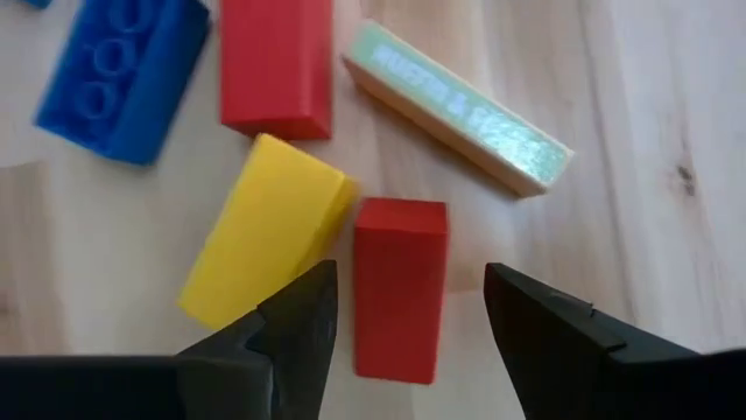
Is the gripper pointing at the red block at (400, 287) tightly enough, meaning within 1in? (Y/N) Y
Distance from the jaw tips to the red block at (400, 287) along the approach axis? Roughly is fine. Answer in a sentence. Ignoring sideways offset, the red block at (400, 287) is ahead of the fingertips along the tool axis by 0.01m.
